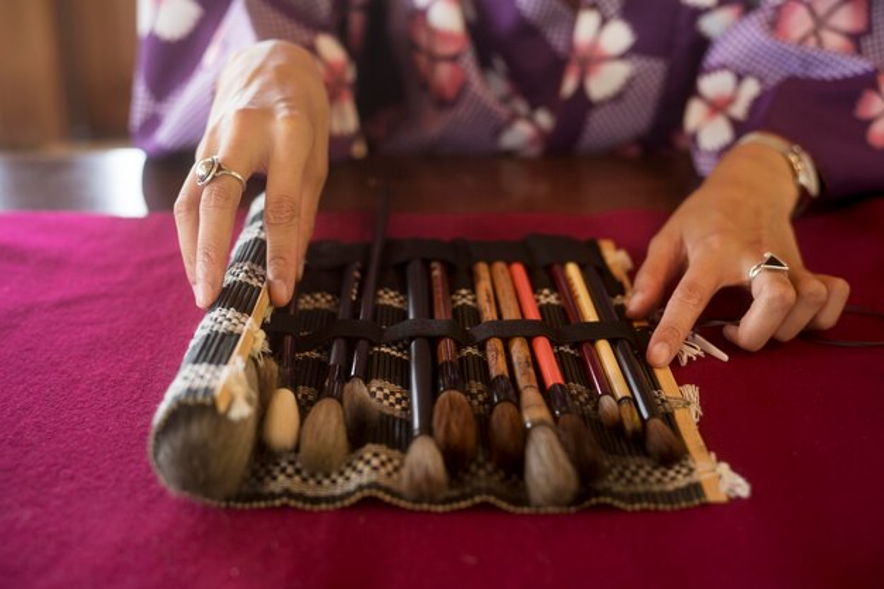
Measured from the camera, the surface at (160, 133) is 1.097 metres away.
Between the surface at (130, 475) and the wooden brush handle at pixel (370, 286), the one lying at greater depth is the wooden brush handle at pixel (370, 286).
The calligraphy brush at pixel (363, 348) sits 0.805 metres from the camera.
